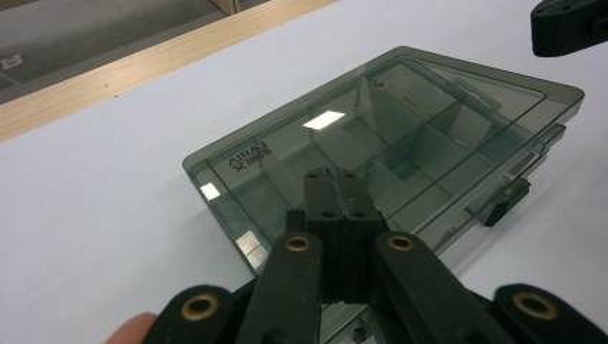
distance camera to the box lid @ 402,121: 0.217 metres
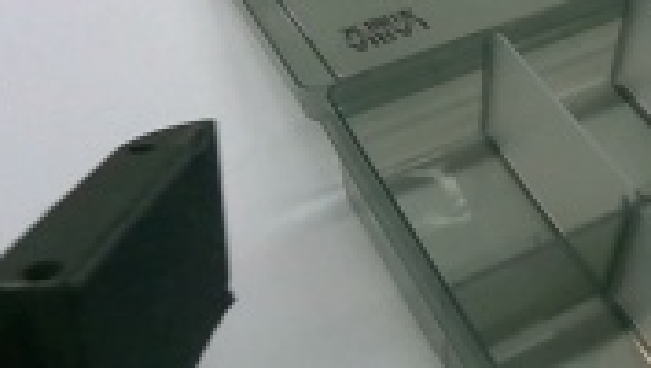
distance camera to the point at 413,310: 0.201 metres
